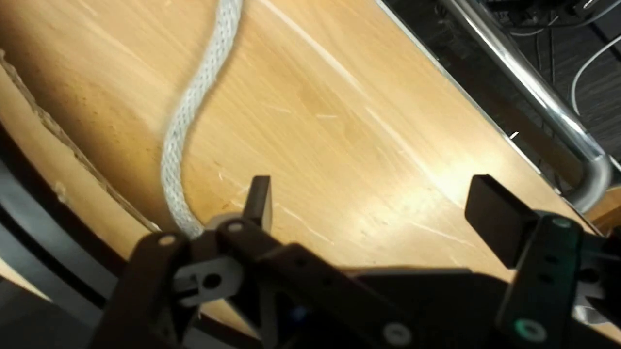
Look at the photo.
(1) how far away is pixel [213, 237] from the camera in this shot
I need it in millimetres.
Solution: 116 millimetres
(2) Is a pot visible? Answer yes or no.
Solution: no
